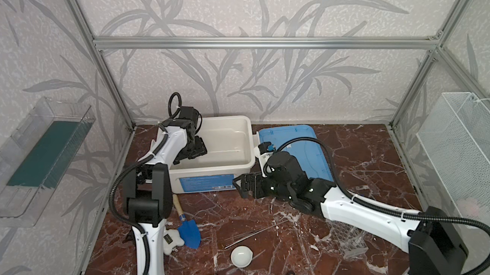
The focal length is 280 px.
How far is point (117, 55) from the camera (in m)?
1.017
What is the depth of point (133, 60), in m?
1.036
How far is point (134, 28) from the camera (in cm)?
94.3
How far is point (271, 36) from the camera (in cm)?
97.8
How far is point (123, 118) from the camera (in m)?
1.189
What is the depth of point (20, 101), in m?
0.692
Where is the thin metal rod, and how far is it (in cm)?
(277, 222), 94.2 cm
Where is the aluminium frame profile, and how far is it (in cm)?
(99, 44), 95.5 cm
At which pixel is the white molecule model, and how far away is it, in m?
(171, 238), 0.862 m
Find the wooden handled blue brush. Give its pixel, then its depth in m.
(189, 229), 0.918 m
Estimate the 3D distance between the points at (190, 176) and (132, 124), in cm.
51.6
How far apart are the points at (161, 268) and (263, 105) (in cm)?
77.3
